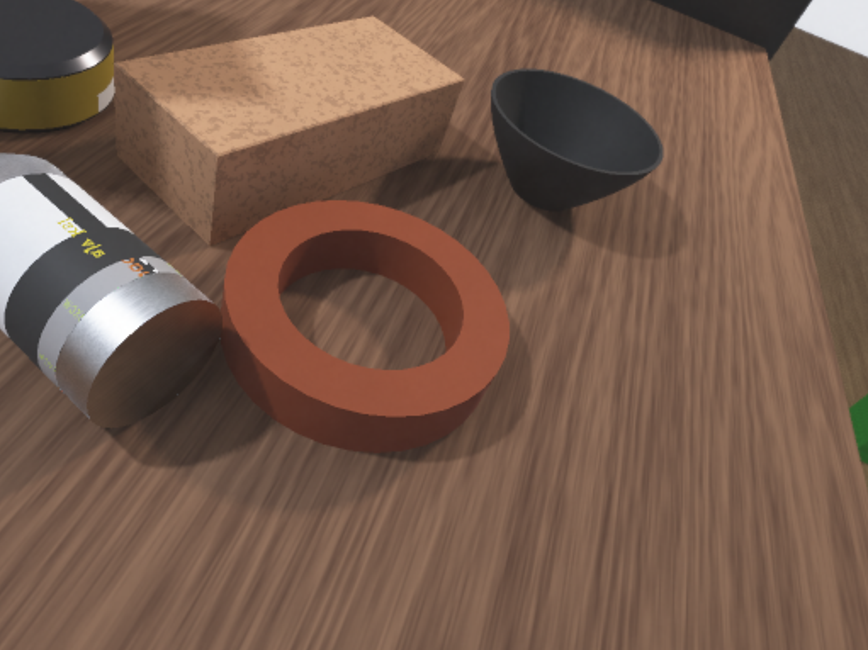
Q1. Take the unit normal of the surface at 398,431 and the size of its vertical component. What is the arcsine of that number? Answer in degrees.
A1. 0°

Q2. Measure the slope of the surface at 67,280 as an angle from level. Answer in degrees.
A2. 27°

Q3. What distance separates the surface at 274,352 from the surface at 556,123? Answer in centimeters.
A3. 25.6 cm

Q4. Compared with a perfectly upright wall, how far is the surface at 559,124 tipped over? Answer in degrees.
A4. 33°

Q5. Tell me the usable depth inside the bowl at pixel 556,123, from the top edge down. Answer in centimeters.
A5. 4.8 cm

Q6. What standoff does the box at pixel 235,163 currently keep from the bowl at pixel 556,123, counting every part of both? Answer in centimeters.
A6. 1.5 cm

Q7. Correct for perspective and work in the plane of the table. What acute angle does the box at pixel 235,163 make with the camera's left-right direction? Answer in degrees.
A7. 49°

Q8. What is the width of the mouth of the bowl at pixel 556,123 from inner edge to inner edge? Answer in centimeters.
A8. 9.6 cm

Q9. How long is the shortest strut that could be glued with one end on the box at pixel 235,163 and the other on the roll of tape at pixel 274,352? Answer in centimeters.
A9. 1.6 cm

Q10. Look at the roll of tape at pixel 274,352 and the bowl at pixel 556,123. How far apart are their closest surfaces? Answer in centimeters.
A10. 7.0 cm

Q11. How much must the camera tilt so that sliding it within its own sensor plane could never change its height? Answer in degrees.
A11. 45°

